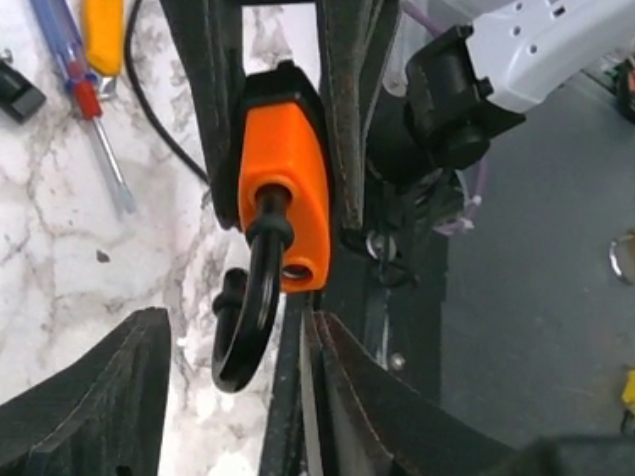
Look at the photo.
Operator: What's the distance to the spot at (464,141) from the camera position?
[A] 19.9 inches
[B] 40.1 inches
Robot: A
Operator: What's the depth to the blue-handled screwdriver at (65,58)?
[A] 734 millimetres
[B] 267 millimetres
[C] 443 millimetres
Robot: C
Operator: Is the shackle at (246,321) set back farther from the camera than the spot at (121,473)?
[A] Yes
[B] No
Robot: A
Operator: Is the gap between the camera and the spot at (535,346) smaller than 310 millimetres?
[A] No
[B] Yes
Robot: A
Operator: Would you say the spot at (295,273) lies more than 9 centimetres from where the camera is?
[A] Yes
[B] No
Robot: A
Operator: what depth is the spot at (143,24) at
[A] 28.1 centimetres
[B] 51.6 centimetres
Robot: B
